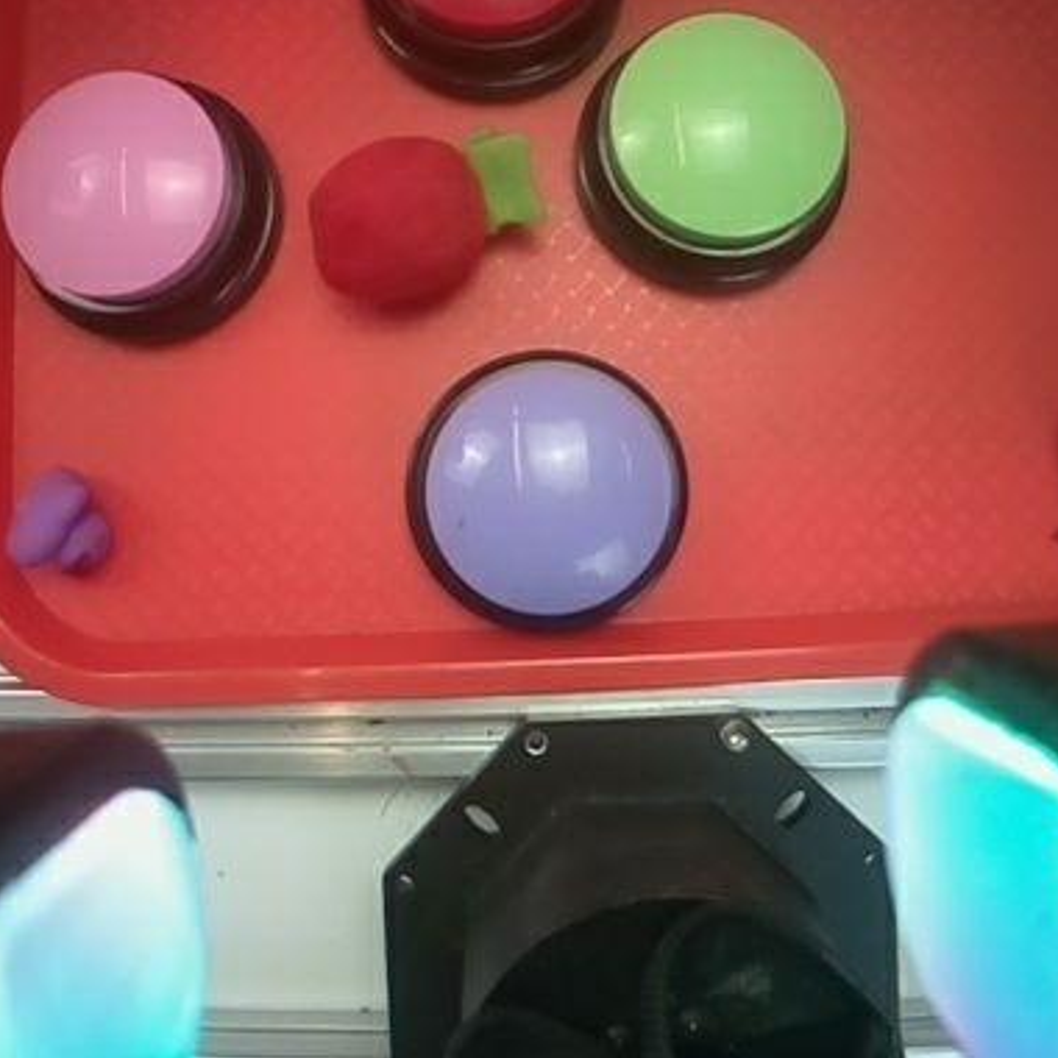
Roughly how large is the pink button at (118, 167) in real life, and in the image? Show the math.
Physical size ≈ 7.0 cm
Edges: (118, 73), (118, 302)
Apparent size = 302 - 73 = 229 px
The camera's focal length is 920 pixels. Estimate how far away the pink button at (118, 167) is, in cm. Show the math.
Distance = focal length × physical size / apparent size = 920 × 7.0 / 229 = 28.1 cm
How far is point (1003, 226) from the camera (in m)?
0.30
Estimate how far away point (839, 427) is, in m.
0.29
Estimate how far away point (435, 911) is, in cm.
26.0
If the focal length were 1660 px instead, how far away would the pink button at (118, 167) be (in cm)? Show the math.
Distance = focal length × physical size / apparent size = 1660 × 7.0 / 229 = 50.7 cm
